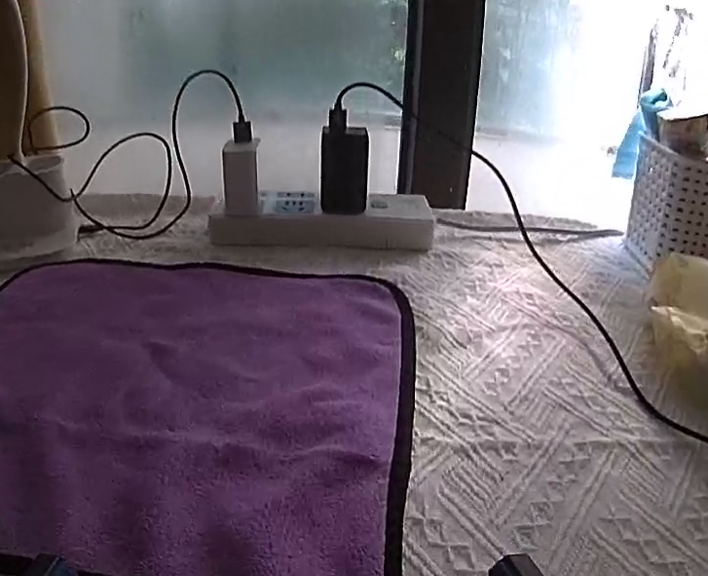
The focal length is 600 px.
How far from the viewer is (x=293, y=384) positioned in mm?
318

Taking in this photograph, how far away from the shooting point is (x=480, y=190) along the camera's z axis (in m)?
0.696

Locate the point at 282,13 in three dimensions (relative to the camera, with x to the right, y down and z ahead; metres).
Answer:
(-0.071, -0.316, 0.631)

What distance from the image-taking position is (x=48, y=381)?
0.996ft

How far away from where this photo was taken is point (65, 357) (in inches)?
12.85

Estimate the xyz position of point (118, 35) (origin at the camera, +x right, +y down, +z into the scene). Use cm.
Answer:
(-26.2, -30.8, 62.4)

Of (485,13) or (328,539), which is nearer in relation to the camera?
(328,539)

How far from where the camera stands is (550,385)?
1.122 feet

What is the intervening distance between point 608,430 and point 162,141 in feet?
1.902

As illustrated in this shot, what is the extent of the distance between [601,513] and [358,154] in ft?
1.084

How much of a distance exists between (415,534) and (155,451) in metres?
0.126

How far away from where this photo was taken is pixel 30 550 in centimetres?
20.1

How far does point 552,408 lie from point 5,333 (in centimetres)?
34.4

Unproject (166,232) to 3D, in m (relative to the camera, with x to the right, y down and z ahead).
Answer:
(-0.165, -0.053, 0.515)

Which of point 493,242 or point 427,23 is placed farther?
point 427,23

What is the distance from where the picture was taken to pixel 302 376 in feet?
1.067

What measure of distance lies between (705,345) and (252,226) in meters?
0.352

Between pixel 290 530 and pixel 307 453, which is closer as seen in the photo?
pixel 290 530

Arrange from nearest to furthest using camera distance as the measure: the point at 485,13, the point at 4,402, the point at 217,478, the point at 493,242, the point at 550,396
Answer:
the point at 217,478 < the point at 4,402 < the point at 550,396 < the point at 493,242 < the point at 485,13

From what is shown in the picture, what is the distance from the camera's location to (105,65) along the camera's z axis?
25.16 inches

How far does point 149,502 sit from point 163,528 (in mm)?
17

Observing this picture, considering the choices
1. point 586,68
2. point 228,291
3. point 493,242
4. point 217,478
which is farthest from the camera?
point 586,68

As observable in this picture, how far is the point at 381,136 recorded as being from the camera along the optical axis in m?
0.706
